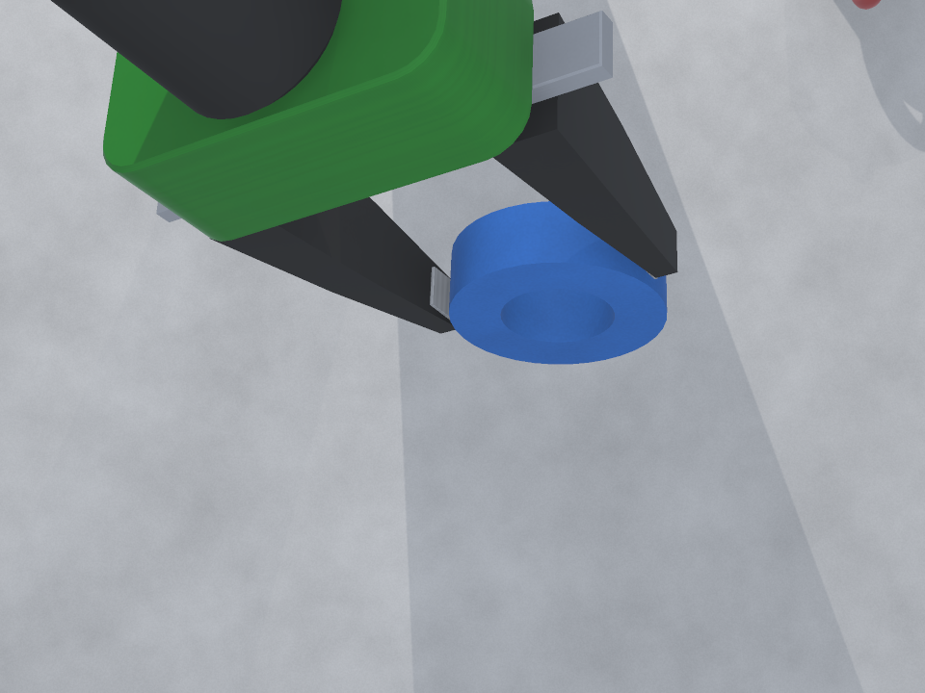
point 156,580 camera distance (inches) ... 32
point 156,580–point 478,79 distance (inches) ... 20
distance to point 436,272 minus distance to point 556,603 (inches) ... -13
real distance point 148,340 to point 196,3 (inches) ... 19
